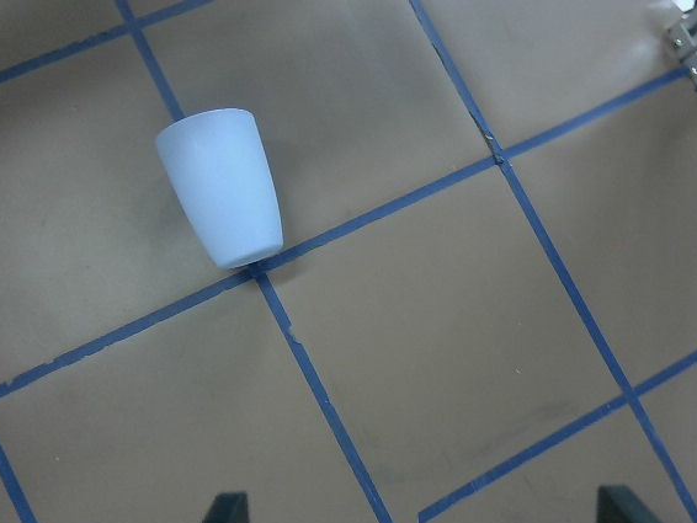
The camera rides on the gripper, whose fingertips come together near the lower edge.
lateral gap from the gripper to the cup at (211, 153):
0.13 m to the left
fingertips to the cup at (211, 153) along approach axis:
0.27 m
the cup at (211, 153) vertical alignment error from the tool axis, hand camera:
0.13 m up
